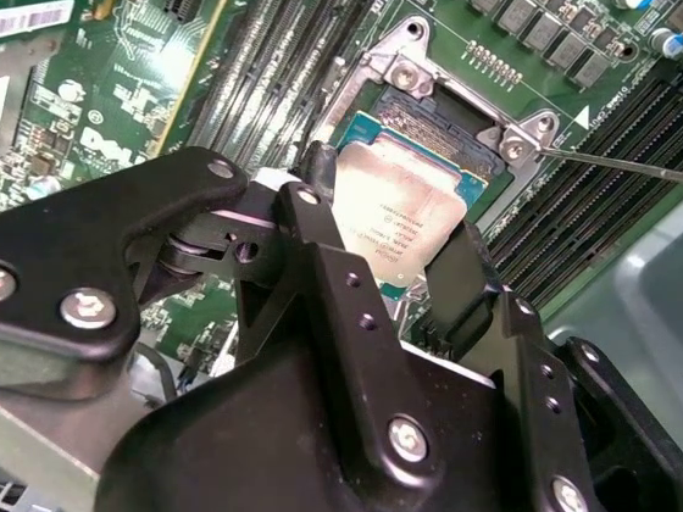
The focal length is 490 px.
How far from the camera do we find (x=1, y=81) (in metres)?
0.165

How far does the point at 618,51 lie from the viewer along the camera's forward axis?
151 millimetres

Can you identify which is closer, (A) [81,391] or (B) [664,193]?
(A) [81,391]

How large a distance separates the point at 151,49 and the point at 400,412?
15.4 centimetres

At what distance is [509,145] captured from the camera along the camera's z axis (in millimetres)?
167

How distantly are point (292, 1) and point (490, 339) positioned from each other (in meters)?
0.119

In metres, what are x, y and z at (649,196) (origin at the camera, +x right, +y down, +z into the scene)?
(0.115, -0.022, 0.175)

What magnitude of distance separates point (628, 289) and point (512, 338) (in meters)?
0.111

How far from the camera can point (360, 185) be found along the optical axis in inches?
5.77

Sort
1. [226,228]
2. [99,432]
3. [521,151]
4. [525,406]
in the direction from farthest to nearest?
[521,151]
[226,228]
[525,406]
[99,432]

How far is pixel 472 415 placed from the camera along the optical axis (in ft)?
0.278

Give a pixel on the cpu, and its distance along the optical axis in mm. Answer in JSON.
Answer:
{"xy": [394, 209], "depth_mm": 150}

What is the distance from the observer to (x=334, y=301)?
0.081 m

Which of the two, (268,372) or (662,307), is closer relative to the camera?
(268,372)

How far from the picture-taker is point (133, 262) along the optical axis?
86mm

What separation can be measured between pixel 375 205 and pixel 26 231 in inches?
3.87

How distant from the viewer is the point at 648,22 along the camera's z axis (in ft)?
0.480

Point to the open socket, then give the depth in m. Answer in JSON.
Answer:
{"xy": [443, 112], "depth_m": 0.167}

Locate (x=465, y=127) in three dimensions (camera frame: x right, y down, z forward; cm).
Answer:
(4.4, -4.6, 16.9)
